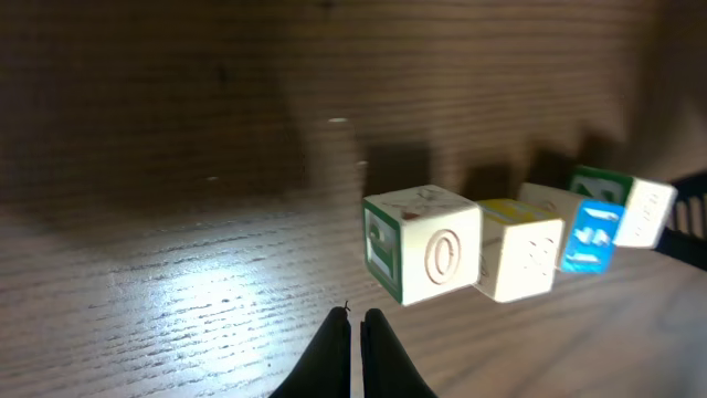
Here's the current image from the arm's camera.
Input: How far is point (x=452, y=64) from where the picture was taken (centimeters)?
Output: About 13.4 cm.
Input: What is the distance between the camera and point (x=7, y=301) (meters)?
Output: About 0.098 m.
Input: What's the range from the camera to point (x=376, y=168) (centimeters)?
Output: About 13.3 cm.
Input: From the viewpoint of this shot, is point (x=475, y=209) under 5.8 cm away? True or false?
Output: False.
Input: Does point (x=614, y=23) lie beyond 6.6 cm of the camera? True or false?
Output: True.
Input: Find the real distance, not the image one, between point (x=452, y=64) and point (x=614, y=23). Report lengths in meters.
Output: About 0.092 m.
